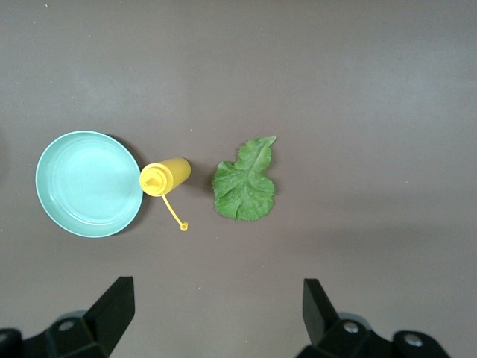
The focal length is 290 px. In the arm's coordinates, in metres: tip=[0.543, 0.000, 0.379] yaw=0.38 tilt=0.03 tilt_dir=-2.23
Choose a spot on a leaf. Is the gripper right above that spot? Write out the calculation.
Leaf: pixel (244, 192)
Going straight down, the gripper lands at: (238, 185)
Error right in the image ≈ 0.010 m
Error up in the image ≈ -0.013 m
Image right, in the arm's axes = (cos(yaw), sin(yaw)) = (cos(0.38), sin(0.38)) = (0.929, 0.371)
Image up, in the arm's axes = (-sin(yaw), cos(yaw)) = (-0.371, 0.929)
Move = error right × image right + error up × image up = 0.010 × (0.929, 0.371) + (-0.013) × (-0.371, 0.929) = (0.014, -0.008) m
New position = tip + move = (0.543, 0.000) + (0.014, -0.008) = (0.557, -0.008) m
Length of the move = √(0.014² + (-0.008)²) = 0.016 m
Lined up (within 0.02 m)? 0.016 < 0.02, so yes
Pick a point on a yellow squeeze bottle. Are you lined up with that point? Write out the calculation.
Yellow squeeze bottle: pixel (161, 177)
Going straight down, the gripper lands at: (238, 185)
Error right in the image ≈ -0.099 m
Error up in the image ≈ 0.034 m
Image right, in the arm's axes = (cos(yaw), sin(yaw)) = (cos(0.38), sin(0.38)) = (0.929, 0.371)
Image up, in the arm's axes = (-sin(yaw), cos(yaw)) = (-0.371, 0.929)
Move = error right × image right + error up × image up = -0.099 × (0.929, 0.371) + 0.034 × (-0.371, 0.929) = (-0.105, -0.005) m
New position = tip + move = (0.543, 0.000) + (-0.105, -0.005) = (0.438, -0.005) m
Length of the move = √((-0.105)² + (-0.005)²) = 0.105 m
Lined up (within 0.02 m)? 0.105 ≥ 0.02, so no
